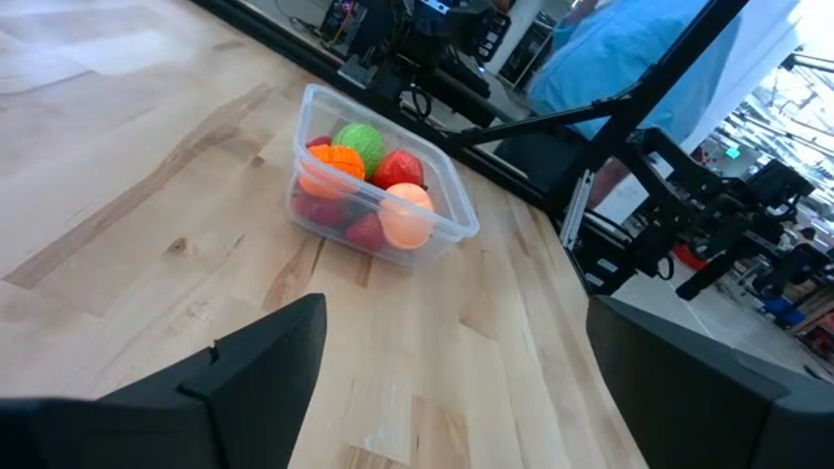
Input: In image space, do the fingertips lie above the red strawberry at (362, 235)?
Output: No.
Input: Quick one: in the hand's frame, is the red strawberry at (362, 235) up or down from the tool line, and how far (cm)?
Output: Move the gripper 5.7 cm down.
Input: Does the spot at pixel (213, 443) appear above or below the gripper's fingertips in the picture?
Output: The spot at pixel (213, 443) appears below the gripper's fingertips in the picture.
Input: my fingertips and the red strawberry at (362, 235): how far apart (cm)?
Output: Distance from the fingertips to the red strawberry at (362, 235): 23.5 cm.
